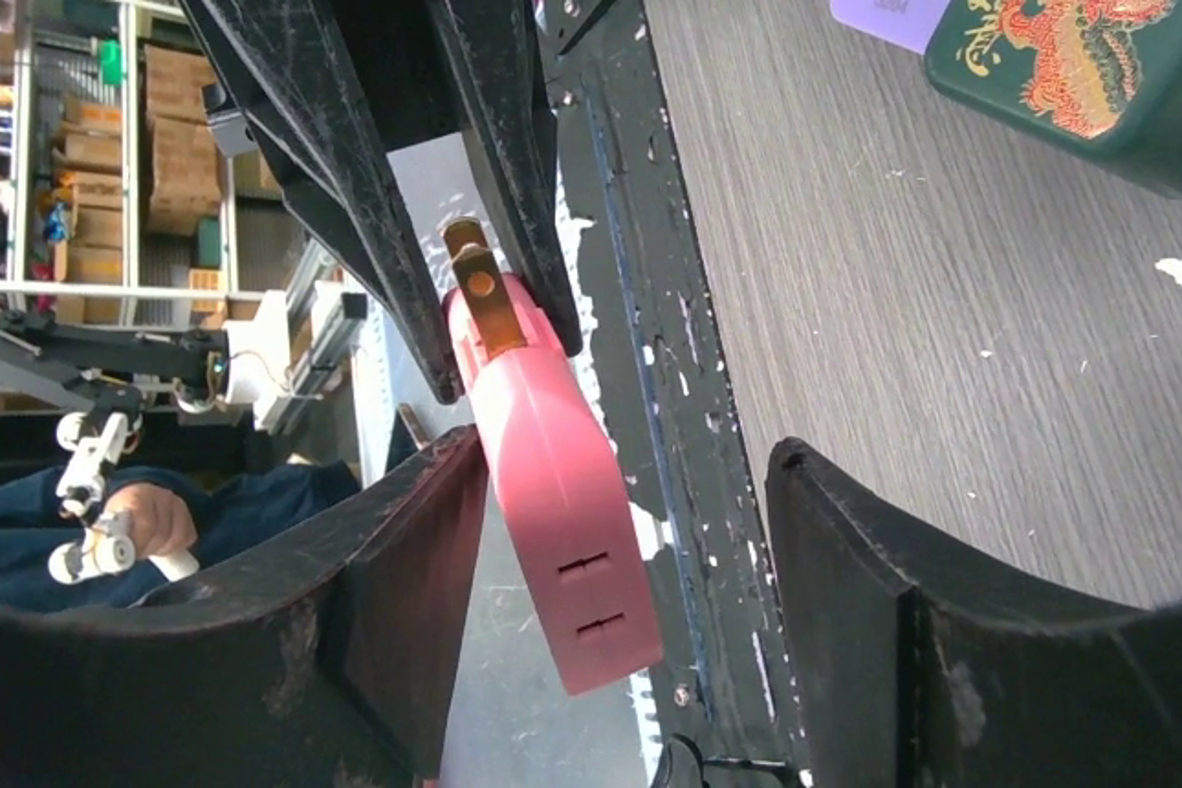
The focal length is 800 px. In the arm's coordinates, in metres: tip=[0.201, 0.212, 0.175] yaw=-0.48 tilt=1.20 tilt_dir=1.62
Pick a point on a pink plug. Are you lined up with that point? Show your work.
Pink plug: at (561, 493)
Going straight down, the gripper lands at: (1050, 434)
Gap right in the picture ~ 0.033 m, after correcting for the viewing angle (in raw pixels, the point is left of the landing spot)
Gap up in the picture ~ -0.002 m
Picture right, in the arm's axes = (cos(yaw), sin(yaw)) = (cos(-0.48), sin(-0.48)) = (0.887, -0.462)
Picture up, in the arm's axes = (-sin(yaw), cos(yaw)) = (0.462, 0.887)
Move = gap right * picture right + gap up * picture up = 0.033 * (0.887, -0.462) + (-0.002) * (0.462, 0.887) = (0.028, -0.017) m
Goal = tip + move = (0.201, 0.212) + (0.028, -0.017) = (0.229, 0.195) m
Distance to move = sqrt(0.028**2 + (-0.017)**2) = 0.033 m
Lined up (within 0.02 m)? 0.033 >= 0.02, so no
